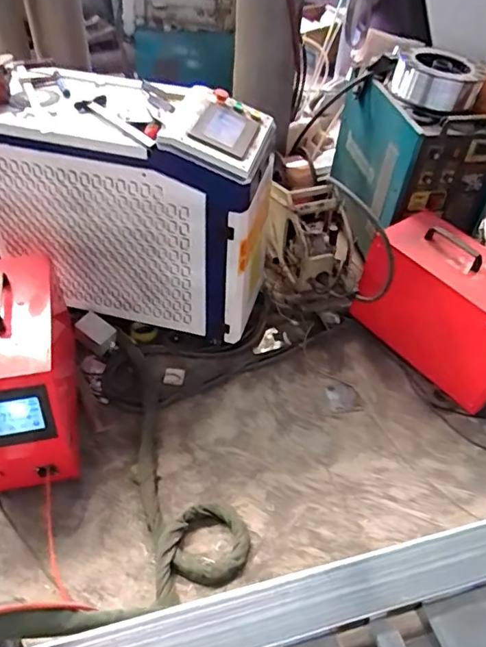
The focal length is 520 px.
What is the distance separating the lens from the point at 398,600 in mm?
432

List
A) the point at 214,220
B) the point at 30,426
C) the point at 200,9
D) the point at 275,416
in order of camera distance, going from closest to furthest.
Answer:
the point at 30,426
the point at 214,220
the point at 275,416
the point at 200,9

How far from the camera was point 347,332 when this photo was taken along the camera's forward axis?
1.896 m

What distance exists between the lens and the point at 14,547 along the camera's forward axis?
1.262 meters

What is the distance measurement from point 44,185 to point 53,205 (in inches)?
2.32

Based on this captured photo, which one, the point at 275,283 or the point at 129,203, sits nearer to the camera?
the point at 129,203

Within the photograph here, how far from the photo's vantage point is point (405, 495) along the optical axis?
144.7 cm

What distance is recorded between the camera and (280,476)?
147.2cm

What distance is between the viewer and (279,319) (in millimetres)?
1939

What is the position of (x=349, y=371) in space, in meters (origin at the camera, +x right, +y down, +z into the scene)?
(0.368, 0.170, 1.813)

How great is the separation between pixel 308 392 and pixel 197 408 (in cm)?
37.3

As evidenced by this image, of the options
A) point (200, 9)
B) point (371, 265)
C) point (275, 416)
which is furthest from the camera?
point (200, 9)

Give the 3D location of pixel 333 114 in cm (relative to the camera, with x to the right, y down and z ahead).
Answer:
(40.8, -93.8, 249.5)

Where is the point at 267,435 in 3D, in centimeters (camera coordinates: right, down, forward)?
(7.5, 34.5, 156.7)

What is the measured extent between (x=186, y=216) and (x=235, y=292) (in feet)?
0.937

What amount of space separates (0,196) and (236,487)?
42.27 inches

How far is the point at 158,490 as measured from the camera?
4.607 ft

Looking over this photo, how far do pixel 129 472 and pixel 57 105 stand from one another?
1.028m

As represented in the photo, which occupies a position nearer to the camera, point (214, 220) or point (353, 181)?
point (214, 220)

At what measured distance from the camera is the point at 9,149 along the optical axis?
4.588 feet

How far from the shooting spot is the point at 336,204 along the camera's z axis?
1.805 meters

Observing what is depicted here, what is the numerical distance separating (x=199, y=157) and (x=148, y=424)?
775 millimetres

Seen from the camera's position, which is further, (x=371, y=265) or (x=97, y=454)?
(x=371, y=265)
